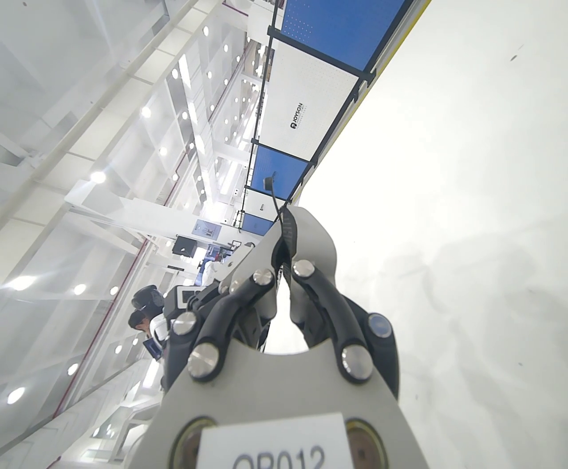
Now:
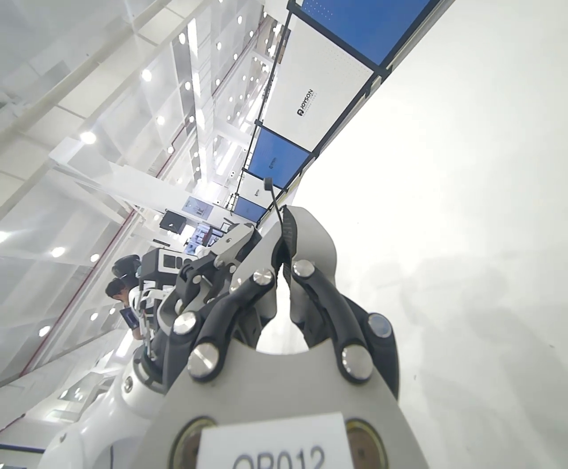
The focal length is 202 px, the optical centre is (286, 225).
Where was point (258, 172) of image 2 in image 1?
[261, 187]
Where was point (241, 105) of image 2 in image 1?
[236, 125]
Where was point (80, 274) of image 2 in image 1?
[102, 308]
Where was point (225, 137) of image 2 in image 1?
[225, 157]
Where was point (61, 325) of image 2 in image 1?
[88, 362]
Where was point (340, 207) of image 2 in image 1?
[337, 224]
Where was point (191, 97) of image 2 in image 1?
[189, 125]
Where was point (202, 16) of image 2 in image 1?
[190, 51]
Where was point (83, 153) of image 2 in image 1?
[95, 192]
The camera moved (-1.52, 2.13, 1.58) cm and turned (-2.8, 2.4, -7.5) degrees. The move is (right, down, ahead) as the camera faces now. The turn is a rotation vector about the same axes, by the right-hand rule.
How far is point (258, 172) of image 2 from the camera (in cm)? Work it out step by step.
In image 1: (261, 187)
Lens distortion: small
Without the rotation = (261, 187) rotated by (2.8, -2.4, 7.5) degrees = (258, 173)
Parallax in y = 173 - 172 = 1 px, too small to triangulate
Depth by eye ≈ 405.1 cm
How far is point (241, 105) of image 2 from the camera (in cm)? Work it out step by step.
In image 1: (236, 125)
Lens distortion: small
Without the rotation = (236, 125) rotated by (2.8, -2.4, 7.5) degrees = (240, 105)
Parallax in x = 240 - 241 = -1 px, too small to triangulate
Depth by eye ≈ 761.0 cm
